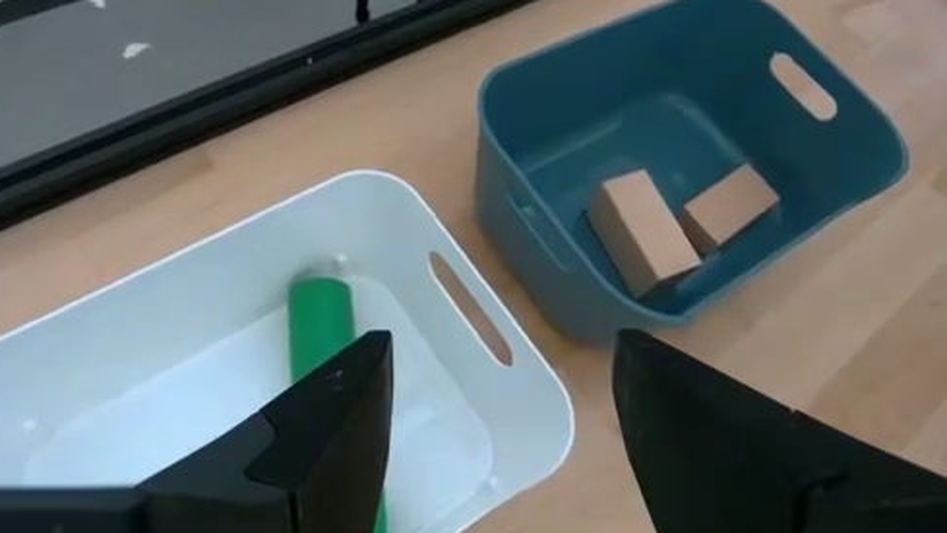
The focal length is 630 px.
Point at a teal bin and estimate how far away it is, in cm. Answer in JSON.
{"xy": [657, 95], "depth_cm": 40.4}
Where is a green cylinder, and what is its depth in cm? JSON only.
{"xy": [322, 336], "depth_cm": 28.4}
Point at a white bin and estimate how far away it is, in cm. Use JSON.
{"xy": [72, 406], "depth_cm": 26.2}
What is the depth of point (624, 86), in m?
0.377
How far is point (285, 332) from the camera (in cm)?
30.4
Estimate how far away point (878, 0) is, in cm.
50.9
